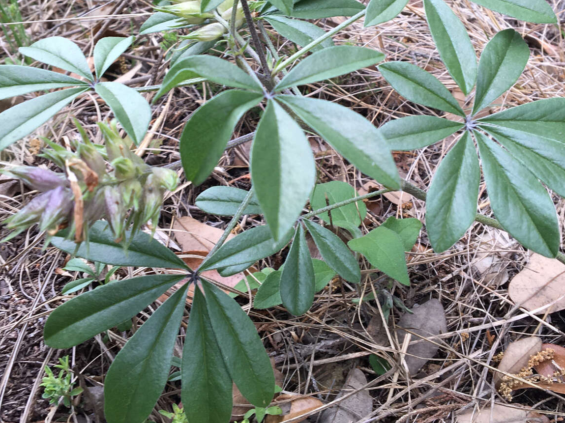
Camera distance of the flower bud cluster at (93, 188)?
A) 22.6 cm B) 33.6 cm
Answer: A
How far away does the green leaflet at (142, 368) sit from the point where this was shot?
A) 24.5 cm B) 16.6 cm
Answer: A
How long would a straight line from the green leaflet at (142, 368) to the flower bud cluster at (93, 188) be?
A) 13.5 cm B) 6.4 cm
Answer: B
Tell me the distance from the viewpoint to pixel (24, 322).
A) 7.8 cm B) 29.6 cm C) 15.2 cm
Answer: B
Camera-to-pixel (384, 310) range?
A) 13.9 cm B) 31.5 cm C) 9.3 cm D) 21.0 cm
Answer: B
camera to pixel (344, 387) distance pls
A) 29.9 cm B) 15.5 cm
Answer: A
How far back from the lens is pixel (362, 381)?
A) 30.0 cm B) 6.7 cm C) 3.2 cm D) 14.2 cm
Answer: A
